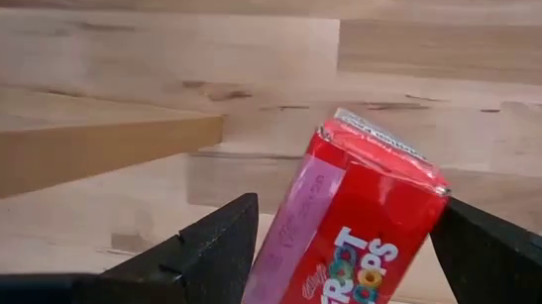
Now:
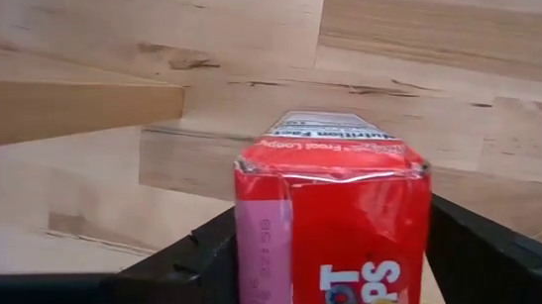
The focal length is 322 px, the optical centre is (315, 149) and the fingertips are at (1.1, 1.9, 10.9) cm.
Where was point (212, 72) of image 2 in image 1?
[246, 101]
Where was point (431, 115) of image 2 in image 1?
[444, 123]
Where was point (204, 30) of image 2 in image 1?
[237, 65]
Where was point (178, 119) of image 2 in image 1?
[219, 144]
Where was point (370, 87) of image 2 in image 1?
[386, 103]
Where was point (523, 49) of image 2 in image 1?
[524, 57]
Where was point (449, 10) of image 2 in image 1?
[454, 30]
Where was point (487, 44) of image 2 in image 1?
[490, 56]
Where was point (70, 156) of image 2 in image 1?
[128, 184]
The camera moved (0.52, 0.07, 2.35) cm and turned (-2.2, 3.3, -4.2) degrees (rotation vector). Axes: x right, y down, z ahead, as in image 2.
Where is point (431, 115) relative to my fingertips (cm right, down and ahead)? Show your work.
Match in image 1: (444, 123)
Lens distortion: small
With the camera's turn undone = (444, 123) rotated by (2.2, -3.3, 4.2) degrees = (425, 120)
Parallax in x = 425 - 431 = -6 px, too small to triangulate
Estimated depth ~ 18.1 cm
Right of the camera = (x - centre x) * depth / focal length = (431 - 315) * 18.1 / 322 = 6.5 cm
Down from the camera = (y - centre y) * depth / focal length = (115 - 149) * 18.1 / 322 = -1.9 cm
Offset = (right, down, depth) - fingertips = (6.5, -1.9, 18.1) - (1.1, 1.9, 10.9) = (5.4, -3.8, 7.2) cm
Would the fingertips close on that exact spot? no
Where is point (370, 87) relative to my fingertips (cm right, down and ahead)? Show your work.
Match in image 1: (386, 103)
Lens distortion: small
With the camera's turn undone = (386, 103) rotated by (2.2, -3.3, 4.2) degrees = (371, 96)
Parallax in y = 96 - 87 = 9 px, too small to triangulate
Estimated depth ~ 18.2 cm
Right of the camera = (x - centre x) * depth / focal length = (370 - 315) * 18.2 / 322 = 3.1 cm
Down from the camera = (y - centre y) * depth / focal length = (87 - 149) * 18.2 / 322 = -3.5 cm
Offset = (right, down, depth) - fingertips = (3.1, -3.5, 18.2) - (1.1, 1.9, 10.9) = (2.0, -5.4, 7.3) cm
Would the fingertips close on that exact spot? no
